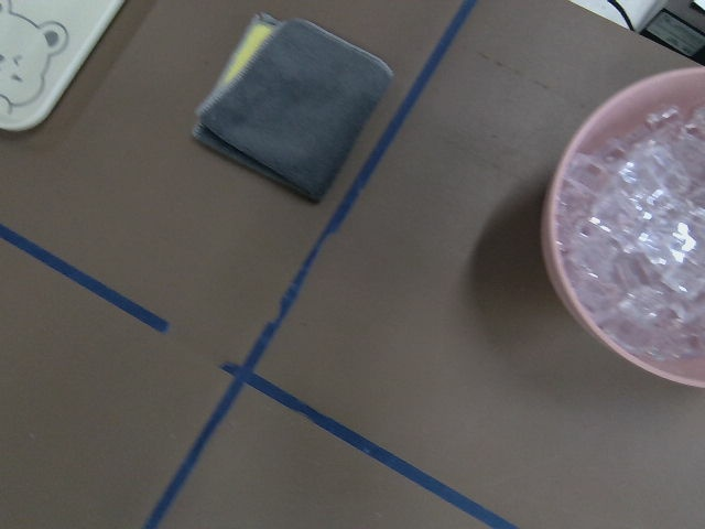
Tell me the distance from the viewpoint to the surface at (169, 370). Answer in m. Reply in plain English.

The z-distance from the camera to the surface at (169, 370) is 0.402 m.

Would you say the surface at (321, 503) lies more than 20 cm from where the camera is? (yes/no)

yes

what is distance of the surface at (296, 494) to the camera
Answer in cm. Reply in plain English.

The camera is separated from the surface at (296, 494) by 38.8 cm.

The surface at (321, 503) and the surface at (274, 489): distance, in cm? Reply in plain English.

The distance separating the surface at (321, 503) and the surface at (274, 489) is roughly 3.7 cm.

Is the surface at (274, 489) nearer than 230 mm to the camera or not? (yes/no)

no

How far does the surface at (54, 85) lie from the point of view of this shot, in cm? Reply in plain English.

The estimated depth of the surface at (54, 85) from the camera is 43.2 cm.

